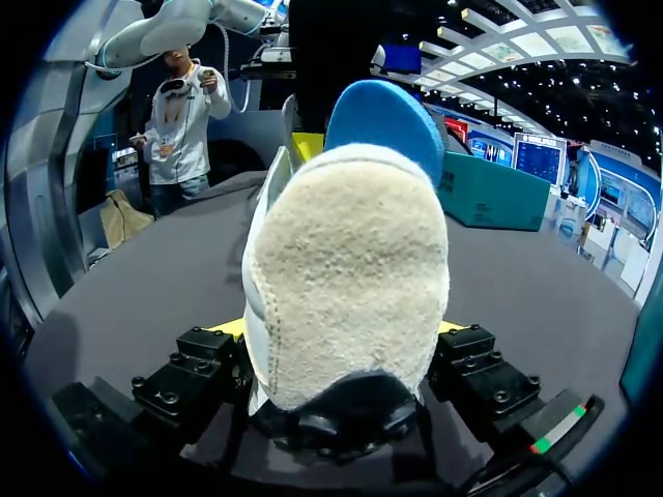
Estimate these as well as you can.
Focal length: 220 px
More than 260 cm between the camera and pixel (495, 121)? True or false? Answer: True
I'm trying to tell which is farther from the camera, pixel (453, 211) or pixel (202, 275). Answer: Pixel (453, 211)
Which is the far one, pixel (460, 78) or pixel (221, 263)? Answer: Pixel (460, 78)
What's the 3D distance pixel (460, 78) to pixel (223, 301)? Answer: ~765 cm
farther from camera: pixel (486, 207) or pixel (223, 301)? Answer: Pixel (486, 207)
